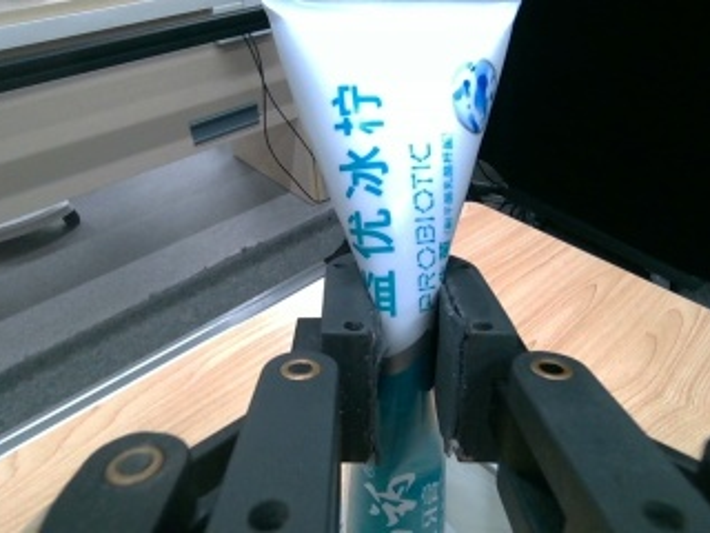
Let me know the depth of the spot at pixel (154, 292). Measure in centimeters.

Its depth is about 134.8 centimeters.

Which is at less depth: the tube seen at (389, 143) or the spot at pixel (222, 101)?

Pretty sure it's the tube seen at (389, 143).

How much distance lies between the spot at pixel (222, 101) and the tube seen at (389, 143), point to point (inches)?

It's about 53.2 inches.

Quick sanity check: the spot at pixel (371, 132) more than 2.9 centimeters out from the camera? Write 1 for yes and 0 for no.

1

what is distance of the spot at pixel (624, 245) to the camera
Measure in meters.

The depth is 1.259 meters.

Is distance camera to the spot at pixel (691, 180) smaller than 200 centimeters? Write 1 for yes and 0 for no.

1

